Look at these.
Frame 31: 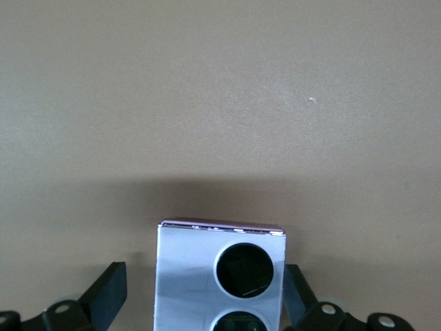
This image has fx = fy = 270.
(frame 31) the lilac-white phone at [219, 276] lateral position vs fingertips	0.3 in right
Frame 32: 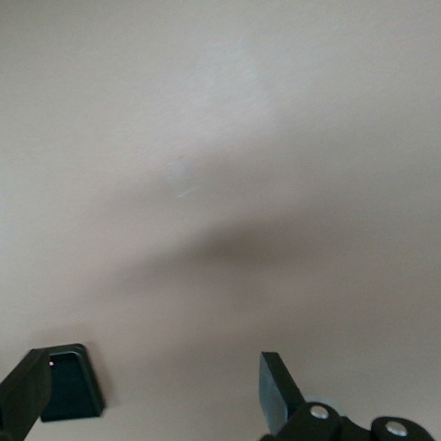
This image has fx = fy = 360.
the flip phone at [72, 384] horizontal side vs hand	left
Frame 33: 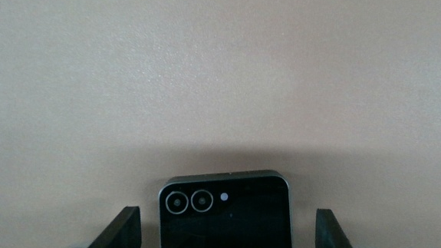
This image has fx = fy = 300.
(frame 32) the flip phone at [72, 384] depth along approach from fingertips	7.8 in
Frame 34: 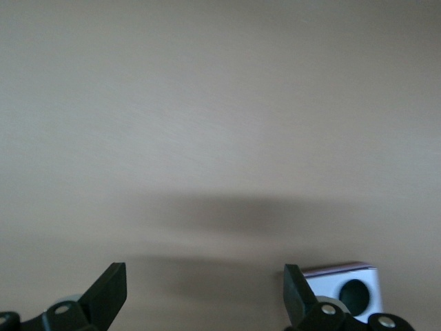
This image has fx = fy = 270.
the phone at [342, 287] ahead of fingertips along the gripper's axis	2.6 in
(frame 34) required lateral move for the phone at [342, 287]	right
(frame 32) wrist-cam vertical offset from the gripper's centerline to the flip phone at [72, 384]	4.9 in down
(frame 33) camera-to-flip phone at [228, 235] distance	6.0 in
